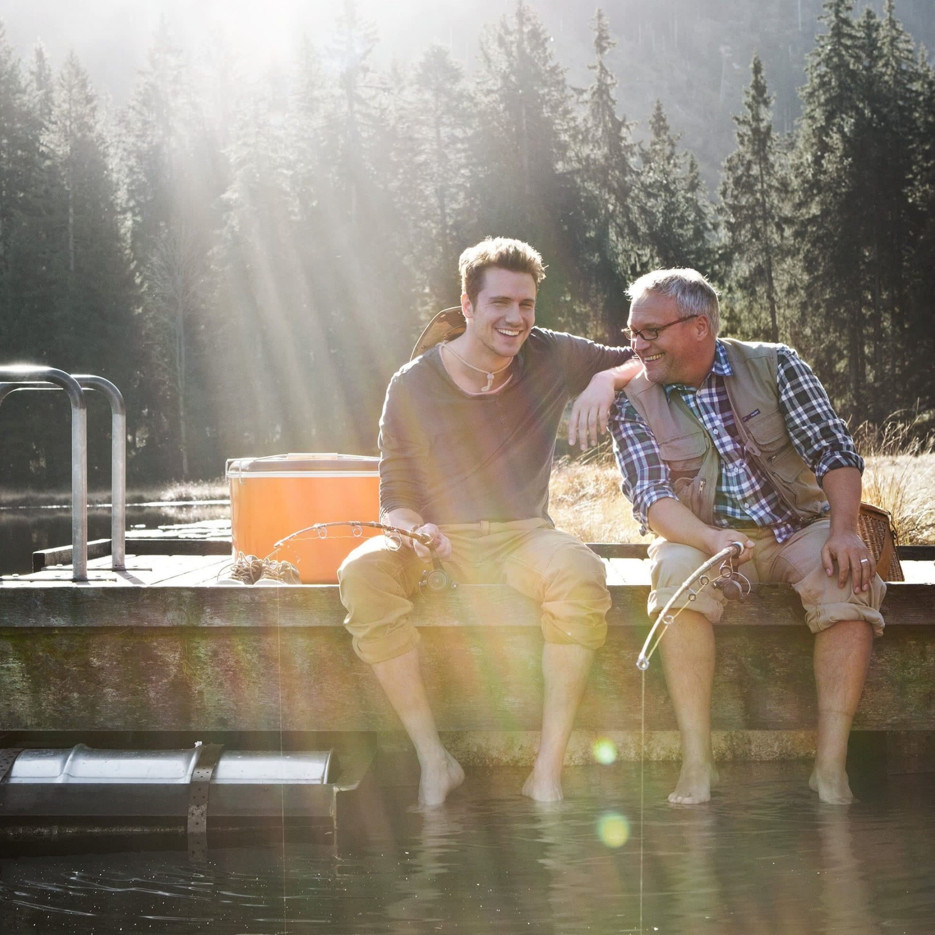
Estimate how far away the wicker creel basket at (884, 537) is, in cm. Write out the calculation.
Edge pixels: (870, 504), (888, 581)
Physical size ≈ 25.1 cm
Apparent size = √((888 - 870)² + (581 - 504)²) = 79 px
Focal length ≈ 1500 px
Distance = focal length · physical size / apparent size = 1500 · 25.1 / 79 = 476.6 cm
